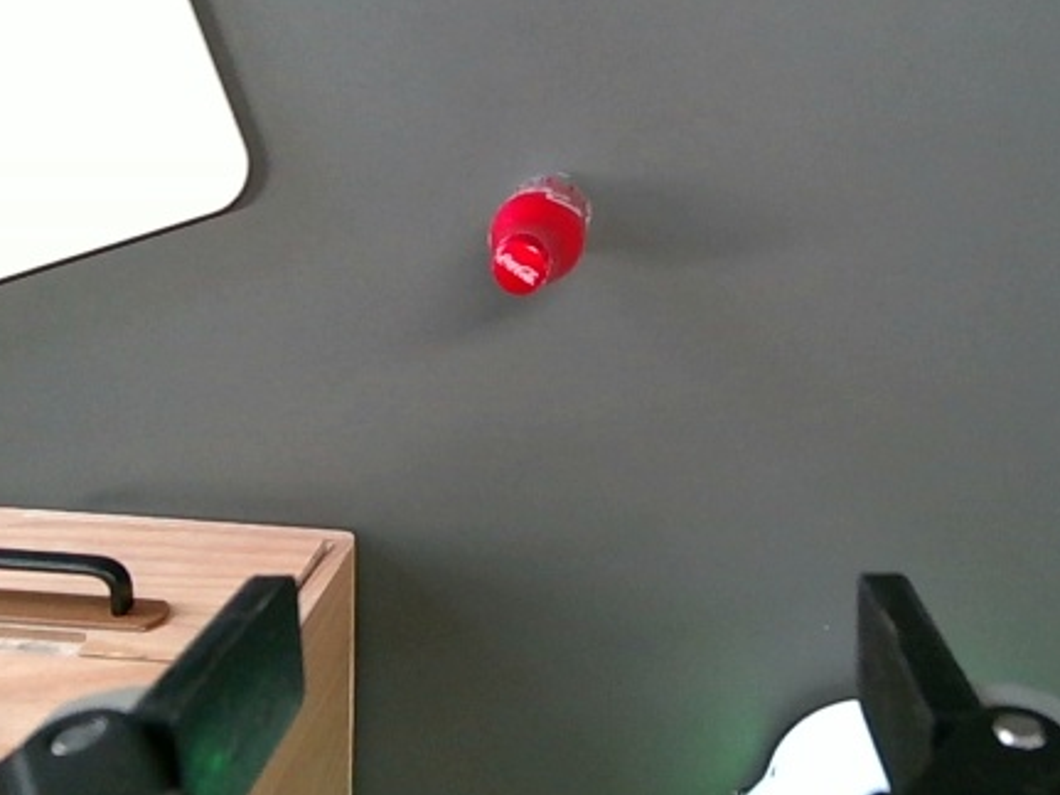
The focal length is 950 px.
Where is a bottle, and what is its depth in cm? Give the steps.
Position in the image: (537, 227)
Edge pixels: (490, 235), (584, 235)
Size in pixels = 584 - 490 = 94 px
Real size ~ 5.4 cm
Depth = focal length * real size / size in pixels = 950 * 5.4 / 94 = 54.6 cm
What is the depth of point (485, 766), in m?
0.69
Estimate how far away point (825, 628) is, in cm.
67.5
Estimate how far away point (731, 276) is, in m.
0.63
